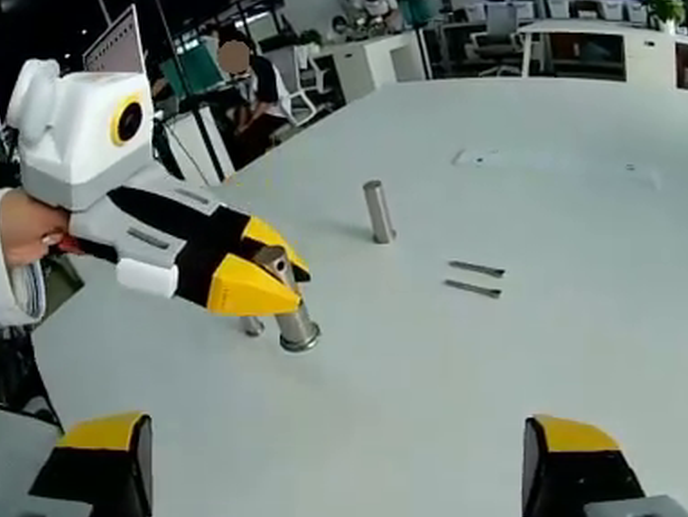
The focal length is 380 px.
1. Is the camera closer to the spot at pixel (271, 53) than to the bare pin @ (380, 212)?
No.
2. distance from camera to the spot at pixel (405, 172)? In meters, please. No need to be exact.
0.55 m.
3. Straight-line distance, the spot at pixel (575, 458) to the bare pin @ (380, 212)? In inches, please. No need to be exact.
13 in.
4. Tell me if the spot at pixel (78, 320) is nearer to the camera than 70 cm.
Yes.
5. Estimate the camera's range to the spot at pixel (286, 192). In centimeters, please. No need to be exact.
60 cm.
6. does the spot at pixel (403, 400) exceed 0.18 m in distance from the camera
Yes.
